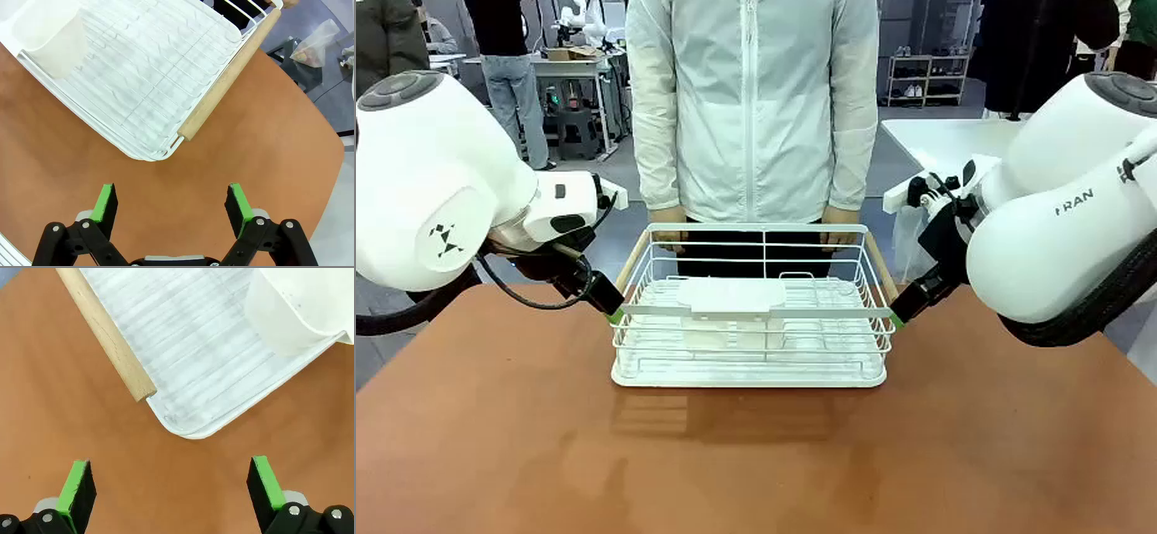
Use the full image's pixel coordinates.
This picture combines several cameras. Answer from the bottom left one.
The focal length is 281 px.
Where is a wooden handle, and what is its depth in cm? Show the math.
Pixel: (90, 305)
Edges: (74, 302), (92, 290)
Apparent size = sqrt((92 - 74)^2 + (302 - 290)^2) = 22 px
Actual size ≈ 1.4 cm
Distance = focal length * actual size / apparent size = 281 * 1.4 / 22 = 17.9 cm
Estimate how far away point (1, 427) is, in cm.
32.3
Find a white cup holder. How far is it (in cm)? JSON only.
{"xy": [310, 281], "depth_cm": 14.0}
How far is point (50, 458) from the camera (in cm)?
30.9
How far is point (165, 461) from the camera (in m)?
0.292
